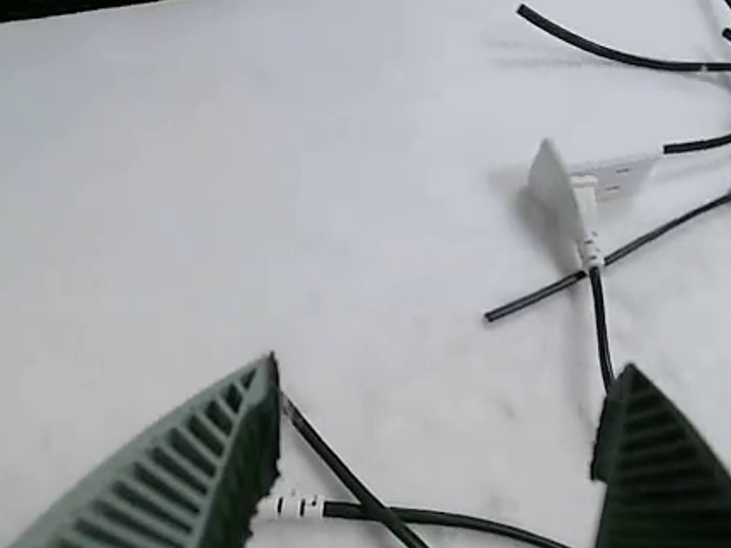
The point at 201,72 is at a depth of 15.6 in.
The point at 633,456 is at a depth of 4.2 in.
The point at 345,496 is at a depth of 10.4 in.
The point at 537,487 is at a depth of 10.5 in.
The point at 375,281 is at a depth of 12.5 in.
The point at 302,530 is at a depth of 10.1 in.
